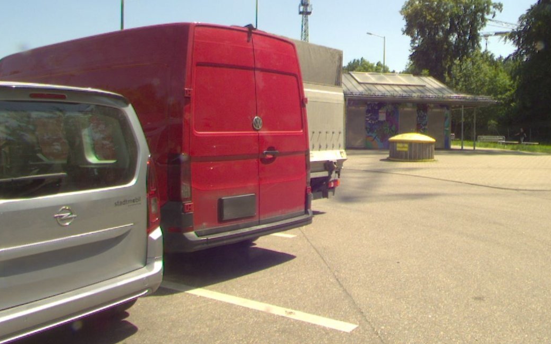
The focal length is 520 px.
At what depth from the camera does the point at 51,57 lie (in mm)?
6837

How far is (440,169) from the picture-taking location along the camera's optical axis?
17.7m

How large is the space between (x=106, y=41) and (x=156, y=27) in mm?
909

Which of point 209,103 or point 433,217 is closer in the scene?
point 209,103

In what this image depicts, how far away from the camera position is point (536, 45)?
46346 mm

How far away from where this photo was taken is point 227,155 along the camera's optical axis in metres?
5.30

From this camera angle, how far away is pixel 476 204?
33.4ft

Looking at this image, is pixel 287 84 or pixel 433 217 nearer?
pixel 287 84

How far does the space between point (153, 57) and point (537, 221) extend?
6.38m

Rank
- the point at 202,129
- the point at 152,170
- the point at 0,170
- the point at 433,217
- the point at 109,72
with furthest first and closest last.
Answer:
the point at 433,217
the point at 109,72
the point at 202,129
the point at 152,170
the point at 0,170

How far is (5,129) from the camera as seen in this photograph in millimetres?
3360

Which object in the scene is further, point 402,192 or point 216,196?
point 402,192

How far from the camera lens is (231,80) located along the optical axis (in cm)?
535

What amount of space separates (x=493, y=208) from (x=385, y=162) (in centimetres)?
1074

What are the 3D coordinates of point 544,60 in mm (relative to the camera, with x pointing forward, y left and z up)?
(46462, -25643, 10187)

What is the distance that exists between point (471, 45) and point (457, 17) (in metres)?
4.74

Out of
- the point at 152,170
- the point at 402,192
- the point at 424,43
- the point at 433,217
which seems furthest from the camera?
the point at 424,43

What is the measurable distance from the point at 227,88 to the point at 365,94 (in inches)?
888

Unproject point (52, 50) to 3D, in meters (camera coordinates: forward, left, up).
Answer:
(6.88, 2.78, 1.48)

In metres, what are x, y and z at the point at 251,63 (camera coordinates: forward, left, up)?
(5.53, 0.25, 1.10)

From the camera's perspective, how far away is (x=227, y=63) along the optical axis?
531cm

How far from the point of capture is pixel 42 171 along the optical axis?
341cm

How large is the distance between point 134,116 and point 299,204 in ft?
8.42
